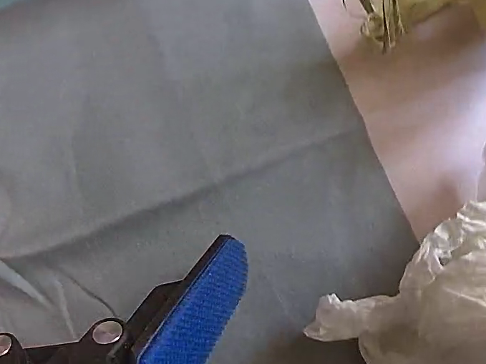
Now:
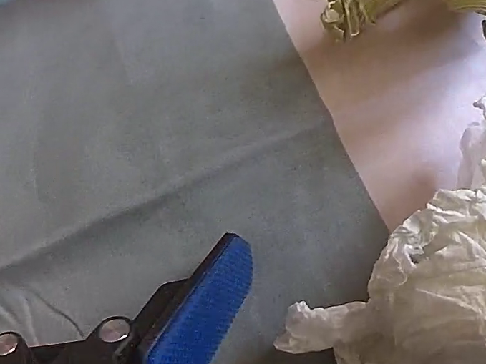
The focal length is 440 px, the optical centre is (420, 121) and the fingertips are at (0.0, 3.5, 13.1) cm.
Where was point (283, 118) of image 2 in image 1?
[321, 120]
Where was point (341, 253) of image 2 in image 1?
[369, 251]
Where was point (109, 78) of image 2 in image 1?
[149, 73]
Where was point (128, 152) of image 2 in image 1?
[167, 146]
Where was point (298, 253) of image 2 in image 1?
[330, 249]
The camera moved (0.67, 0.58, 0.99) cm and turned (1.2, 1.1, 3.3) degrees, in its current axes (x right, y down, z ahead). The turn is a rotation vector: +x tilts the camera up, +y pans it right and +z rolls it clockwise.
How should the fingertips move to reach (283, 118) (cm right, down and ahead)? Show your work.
Same point in image 1: (321, 120)
Lens distortion: too large to triangulate
Depth by eye ≈ 13.3 cm
Right of the camera ≈ -4.3 cm
Down from the camera ≈ -0.1 cm
From the fingertips = (right, down, depth) - fingertips = (-4.3, -0.1, 13.3) - (0.0, 3.5, 13.1) = (-4.3, -3.6, 0.2) cm
Between the fingers? no
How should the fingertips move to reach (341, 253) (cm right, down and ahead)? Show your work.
Same point in image 1: (369, 251)
Lens distortion: too large to triangulate
Depth by eye ≈ 12.4 cm
Right of the camera ≈ -2.3 cm
Down from the camera ≈ 3.9 cm
From the fingertips = (right, down, depth) - fingertips = (-2.3, 3.9, 12.4) - (0.0, 3.5, 13.1) = (-2.3, 0.4, -0.7) cm
Between the fingers? maybe
